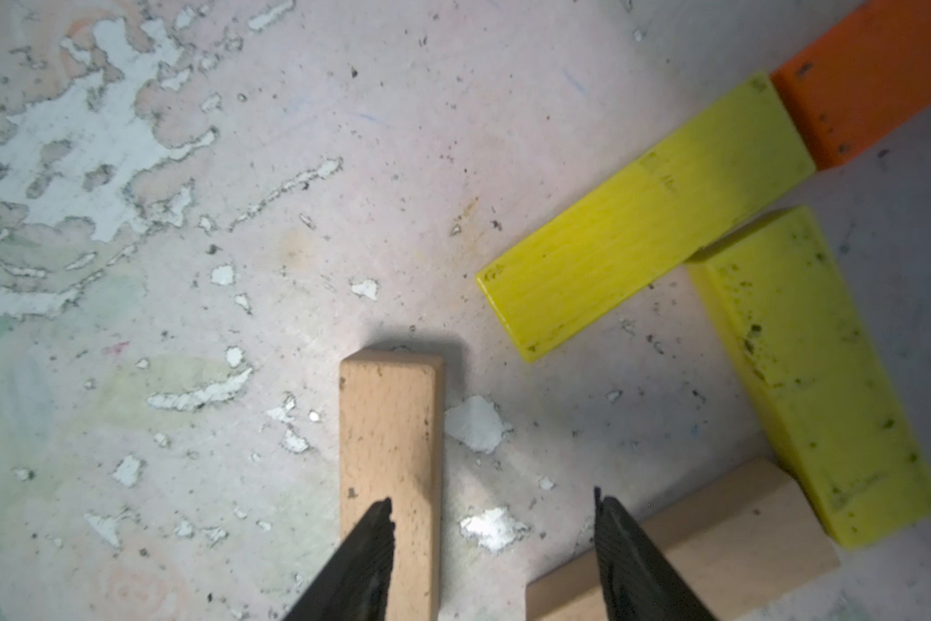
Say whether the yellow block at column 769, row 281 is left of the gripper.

no

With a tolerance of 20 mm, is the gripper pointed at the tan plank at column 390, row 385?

no

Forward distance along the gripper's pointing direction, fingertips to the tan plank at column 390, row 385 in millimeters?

24 mm

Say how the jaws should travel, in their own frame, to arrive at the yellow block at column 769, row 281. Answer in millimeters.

75 mm to the right, 49 mm up, 28 mm forward

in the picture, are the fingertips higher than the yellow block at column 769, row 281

no

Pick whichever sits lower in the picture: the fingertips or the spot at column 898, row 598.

the spot at column 898, row 598

